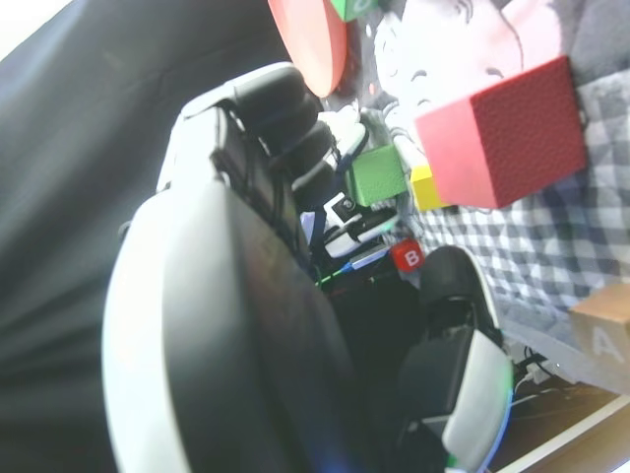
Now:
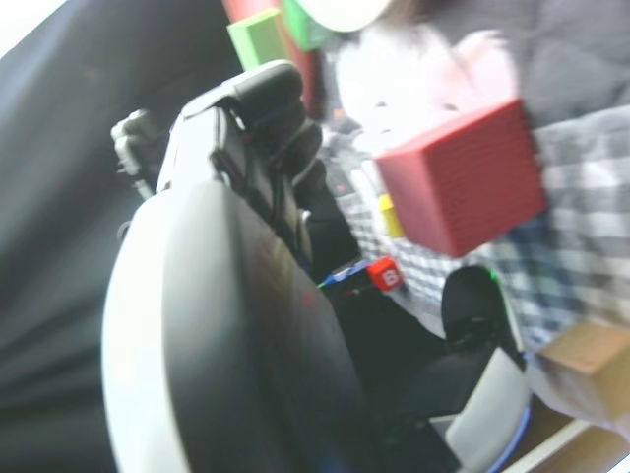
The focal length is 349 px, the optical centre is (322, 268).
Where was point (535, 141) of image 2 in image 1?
[580, 98]
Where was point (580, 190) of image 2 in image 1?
[623, 143]
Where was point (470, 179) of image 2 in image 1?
[514, 132]
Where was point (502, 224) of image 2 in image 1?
[542, 178]
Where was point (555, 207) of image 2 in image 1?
[596, 164]
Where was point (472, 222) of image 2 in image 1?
[514, 173]
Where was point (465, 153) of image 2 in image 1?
[511, 106]
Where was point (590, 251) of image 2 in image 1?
[627, 207]
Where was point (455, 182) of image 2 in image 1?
[500, 134]
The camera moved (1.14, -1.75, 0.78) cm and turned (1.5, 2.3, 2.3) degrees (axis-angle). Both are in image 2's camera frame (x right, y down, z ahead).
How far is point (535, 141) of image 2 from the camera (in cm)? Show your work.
Same point in image 1: (580, 98)
Lens distortion: too large to triangulate
Depth by eye ~ 11.2 cm
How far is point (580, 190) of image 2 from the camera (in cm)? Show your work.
Same point in image 1: (623, 143)
Lens distortion: too large to triangulate
Depth by eye ~ 10.6 cm
